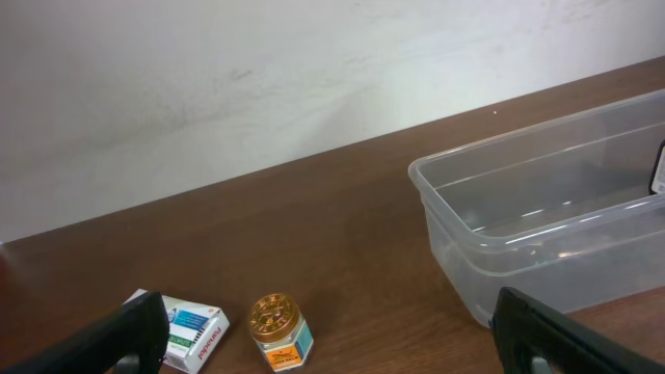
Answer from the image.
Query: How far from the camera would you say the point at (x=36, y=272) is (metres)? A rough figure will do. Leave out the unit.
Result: 0.50
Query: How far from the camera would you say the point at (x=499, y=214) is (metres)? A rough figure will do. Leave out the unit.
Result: 0.35
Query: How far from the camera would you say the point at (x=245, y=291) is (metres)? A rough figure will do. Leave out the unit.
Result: 0.37
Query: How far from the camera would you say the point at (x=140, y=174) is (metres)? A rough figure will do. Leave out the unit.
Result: 0.59
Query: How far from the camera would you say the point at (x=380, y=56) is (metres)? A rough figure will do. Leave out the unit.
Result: 0.57
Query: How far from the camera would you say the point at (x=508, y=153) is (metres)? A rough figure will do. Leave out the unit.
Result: 0.32
